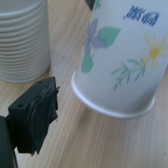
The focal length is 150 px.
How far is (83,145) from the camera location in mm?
165

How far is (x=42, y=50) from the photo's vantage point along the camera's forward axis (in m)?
0.168

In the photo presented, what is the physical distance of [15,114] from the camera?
0.204ft

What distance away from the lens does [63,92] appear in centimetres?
19.1

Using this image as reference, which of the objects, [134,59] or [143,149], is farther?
[143,149]

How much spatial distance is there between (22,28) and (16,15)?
0.012 m

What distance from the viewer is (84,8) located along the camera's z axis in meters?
0.271

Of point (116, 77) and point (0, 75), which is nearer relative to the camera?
point (116, 77)

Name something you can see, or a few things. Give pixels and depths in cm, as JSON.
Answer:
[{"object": "held cup", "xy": [124, 60], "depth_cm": 8.3}]

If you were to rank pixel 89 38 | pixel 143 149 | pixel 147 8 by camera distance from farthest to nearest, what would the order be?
pixel 143 149 → pixel 89 38 → pixel 147 8

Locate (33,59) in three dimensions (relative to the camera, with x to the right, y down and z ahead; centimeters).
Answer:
(-5.3, -2.5, 16.6)

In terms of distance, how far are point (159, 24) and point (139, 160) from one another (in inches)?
5.90

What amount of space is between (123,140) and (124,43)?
0.130 m

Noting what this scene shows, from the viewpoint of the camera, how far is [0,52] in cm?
14.0

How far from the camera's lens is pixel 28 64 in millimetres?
167

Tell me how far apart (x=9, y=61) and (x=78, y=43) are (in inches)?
4.26

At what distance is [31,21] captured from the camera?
4.97 inches

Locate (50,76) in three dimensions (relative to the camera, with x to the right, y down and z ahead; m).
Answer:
(-0.043, -0.009, 0.199)
